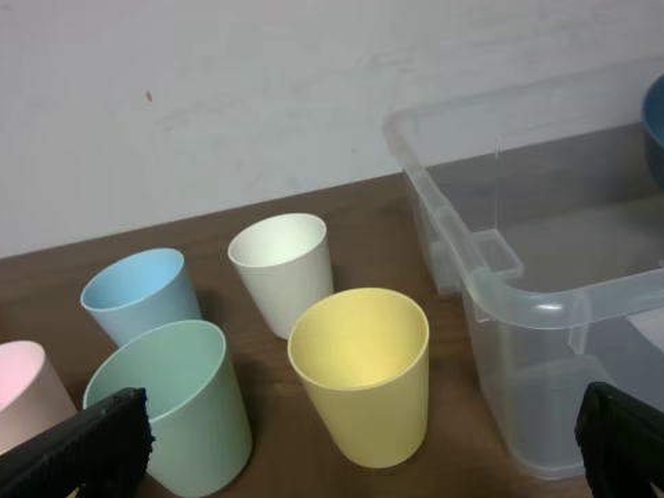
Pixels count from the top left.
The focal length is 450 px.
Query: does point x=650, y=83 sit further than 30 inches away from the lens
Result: no
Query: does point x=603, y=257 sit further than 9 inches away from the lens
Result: yes
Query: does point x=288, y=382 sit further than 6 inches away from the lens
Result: yes
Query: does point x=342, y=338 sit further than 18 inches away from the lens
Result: no
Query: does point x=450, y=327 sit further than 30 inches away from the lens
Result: no
